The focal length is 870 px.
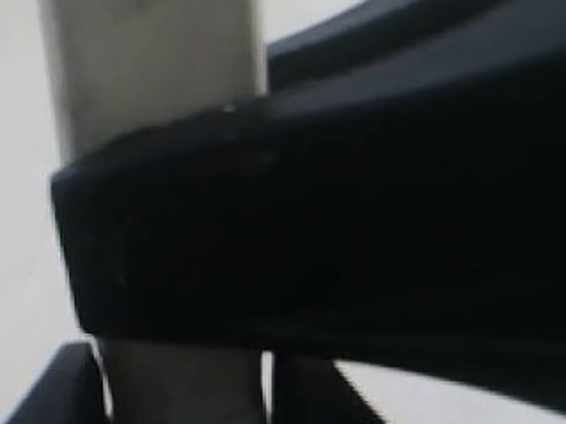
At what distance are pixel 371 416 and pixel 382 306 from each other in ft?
0.070

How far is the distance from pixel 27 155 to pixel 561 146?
38.6cm

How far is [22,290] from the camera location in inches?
14.98

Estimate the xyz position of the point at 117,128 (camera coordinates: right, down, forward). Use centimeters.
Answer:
(-1.6, -0.8, 8.3)

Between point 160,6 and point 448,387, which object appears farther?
point 448,387

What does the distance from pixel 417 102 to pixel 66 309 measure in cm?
32.3

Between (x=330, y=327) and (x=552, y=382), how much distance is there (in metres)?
0.021

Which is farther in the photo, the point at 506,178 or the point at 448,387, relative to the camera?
the point at 448,387

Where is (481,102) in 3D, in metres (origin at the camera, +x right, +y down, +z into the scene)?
(0.016, -0.009, 0.072)

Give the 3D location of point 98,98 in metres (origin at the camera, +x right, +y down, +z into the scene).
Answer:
(-0.018, -0.011, 0.082)

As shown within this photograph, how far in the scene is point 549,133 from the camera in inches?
2.88

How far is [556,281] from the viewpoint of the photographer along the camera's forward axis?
78mm

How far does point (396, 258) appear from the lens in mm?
78

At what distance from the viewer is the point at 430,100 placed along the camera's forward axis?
0.238 feet

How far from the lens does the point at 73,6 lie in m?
0.076

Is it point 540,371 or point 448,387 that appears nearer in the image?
point 540,371

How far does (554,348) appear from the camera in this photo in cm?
8.1

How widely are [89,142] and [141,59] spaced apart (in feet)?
0.033

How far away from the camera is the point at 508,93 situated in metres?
0.072

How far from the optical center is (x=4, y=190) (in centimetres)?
41.5
